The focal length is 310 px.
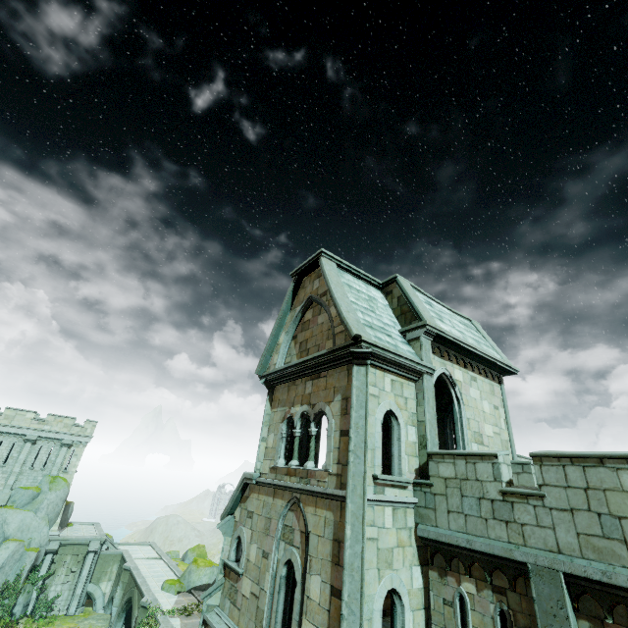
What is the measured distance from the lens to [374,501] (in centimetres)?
835

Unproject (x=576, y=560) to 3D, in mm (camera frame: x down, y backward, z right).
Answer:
(4817, -6129, 5123)

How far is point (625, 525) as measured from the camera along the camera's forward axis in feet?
18.9

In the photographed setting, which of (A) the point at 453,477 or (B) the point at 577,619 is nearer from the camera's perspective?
(B) the point at 577,619

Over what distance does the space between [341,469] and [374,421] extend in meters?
1.63

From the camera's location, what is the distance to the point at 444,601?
26.0 feet

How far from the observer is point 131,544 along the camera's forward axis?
3688cm

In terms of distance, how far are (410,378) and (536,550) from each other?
5.23 m

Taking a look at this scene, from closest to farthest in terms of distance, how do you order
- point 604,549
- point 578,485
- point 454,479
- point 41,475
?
point 604,549, point 578,485, point 454,479, point 41,475

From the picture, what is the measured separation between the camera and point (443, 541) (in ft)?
26.8

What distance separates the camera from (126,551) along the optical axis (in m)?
33.4

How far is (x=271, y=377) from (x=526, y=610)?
1009 centimetres

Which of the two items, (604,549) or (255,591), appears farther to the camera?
(255,591)

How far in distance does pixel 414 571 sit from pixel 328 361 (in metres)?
6.20

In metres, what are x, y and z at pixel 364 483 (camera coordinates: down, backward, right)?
(4.41, -8.18, 1.32)

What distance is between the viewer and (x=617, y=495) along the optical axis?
19.6 ft

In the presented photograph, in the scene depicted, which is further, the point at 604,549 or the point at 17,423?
the point at 17,423

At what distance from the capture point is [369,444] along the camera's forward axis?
353 inches

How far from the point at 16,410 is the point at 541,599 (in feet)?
145

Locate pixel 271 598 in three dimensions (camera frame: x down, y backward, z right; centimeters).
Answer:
(855, -945, -128)

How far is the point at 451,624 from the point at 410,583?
44.1 inches

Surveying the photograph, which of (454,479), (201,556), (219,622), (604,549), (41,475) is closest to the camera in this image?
(604,549)

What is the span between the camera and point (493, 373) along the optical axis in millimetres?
14578
